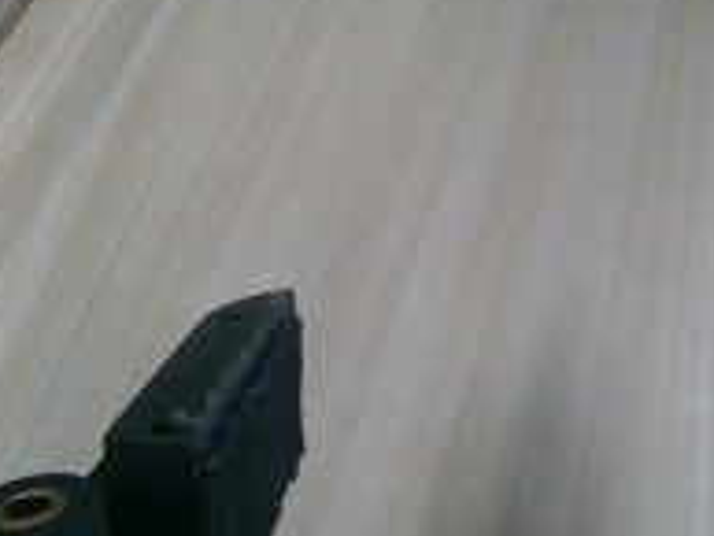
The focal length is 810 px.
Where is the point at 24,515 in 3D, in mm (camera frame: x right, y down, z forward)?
(-27, 21, 70)

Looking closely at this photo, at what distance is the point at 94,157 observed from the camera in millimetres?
190

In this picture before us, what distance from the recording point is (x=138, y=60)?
8.05 inches

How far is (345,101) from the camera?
0.639 feet

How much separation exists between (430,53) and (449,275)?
6.4 centimetres

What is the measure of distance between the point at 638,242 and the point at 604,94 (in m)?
0.043

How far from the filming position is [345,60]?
202 mm

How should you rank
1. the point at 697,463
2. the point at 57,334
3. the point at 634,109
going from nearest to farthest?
1. the point at 697,463
2. the point at 57,334
3. the point at 634,109

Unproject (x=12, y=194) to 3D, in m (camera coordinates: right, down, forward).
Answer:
(-0.074, -0.016, 0.186)

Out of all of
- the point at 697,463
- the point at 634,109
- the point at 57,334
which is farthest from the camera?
the point at 634,109

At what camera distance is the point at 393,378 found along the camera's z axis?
0.516 feet

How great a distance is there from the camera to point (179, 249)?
0.176m

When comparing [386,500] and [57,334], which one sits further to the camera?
[57,334]

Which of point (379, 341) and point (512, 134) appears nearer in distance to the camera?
point (379, 341)

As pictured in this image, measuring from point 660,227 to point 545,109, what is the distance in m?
0.041

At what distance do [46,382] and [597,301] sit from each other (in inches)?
4.33

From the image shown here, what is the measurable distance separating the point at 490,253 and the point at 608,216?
0.094ft

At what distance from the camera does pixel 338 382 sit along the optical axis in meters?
0.158

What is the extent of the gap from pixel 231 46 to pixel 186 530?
157 millimetres

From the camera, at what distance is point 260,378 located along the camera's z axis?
0.083 metres

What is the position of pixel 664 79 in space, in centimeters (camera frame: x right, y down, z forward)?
(7.6, -4.7, 19.3)

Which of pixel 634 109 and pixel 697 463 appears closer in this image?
pixel 697 463

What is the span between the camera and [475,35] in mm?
204
